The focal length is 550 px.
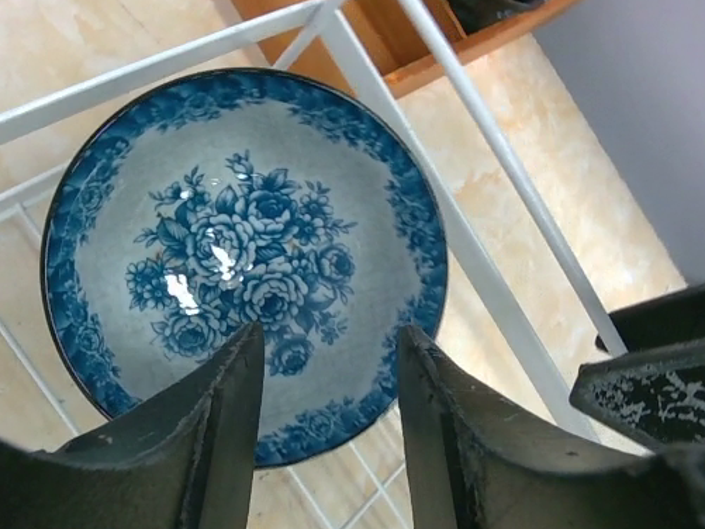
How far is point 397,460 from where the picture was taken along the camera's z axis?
0.287 metres

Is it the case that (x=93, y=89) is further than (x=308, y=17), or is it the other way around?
(x=308, y=17)

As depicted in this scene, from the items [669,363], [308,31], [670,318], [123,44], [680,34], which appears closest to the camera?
[669,363]

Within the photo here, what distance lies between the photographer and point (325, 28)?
18.6cm

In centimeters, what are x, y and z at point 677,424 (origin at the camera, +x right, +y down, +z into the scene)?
(7.5, 3.7, 13.0)

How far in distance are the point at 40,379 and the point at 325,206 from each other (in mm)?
132

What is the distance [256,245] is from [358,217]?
38mm

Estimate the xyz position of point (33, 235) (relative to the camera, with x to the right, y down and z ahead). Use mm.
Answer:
(-132, -12, 220)

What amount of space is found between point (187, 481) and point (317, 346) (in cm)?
12.0

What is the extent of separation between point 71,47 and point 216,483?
228mm

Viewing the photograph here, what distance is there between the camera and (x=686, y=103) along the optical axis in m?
0.442

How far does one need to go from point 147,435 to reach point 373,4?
12.61 inches

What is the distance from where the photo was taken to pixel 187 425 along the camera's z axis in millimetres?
81

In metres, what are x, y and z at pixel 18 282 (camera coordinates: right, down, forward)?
(-0.134, 0.007, 0.214)

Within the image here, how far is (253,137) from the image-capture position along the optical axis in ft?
0.587

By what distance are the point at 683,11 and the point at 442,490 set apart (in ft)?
1.469

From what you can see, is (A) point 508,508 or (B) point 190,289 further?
(B) point 190,289

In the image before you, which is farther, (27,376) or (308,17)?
(27,376)

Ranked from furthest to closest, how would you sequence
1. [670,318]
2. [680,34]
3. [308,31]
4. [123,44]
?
1. [680,34]
2. [123,44]
3. [308,31]
4. [670,318]

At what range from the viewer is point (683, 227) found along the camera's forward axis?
0.488 meters

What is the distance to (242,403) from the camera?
0.118 meters

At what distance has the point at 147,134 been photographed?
15.9cm

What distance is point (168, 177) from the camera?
0.179m
